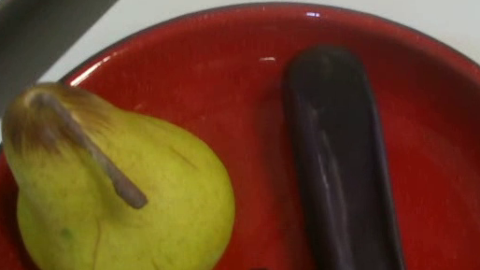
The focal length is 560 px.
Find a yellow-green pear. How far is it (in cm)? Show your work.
Location: (116, 212)
Endpoints: (11, 171), (223, 253)
Size in pixels = sqrt((223 - 11)^2 + (253 - 171)^2) = 227 px
Actual size ≈ 7.4 cm
Distance = focal length * actual size / size in pixels = 560 * 7.4 / 227 = 18.3 cm
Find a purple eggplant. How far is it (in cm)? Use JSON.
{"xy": [350, 231], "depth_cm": 21.4}
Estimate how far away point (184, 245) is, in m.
0.188
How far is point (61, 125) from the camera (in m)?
0.161
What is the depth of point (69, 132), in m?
0.161
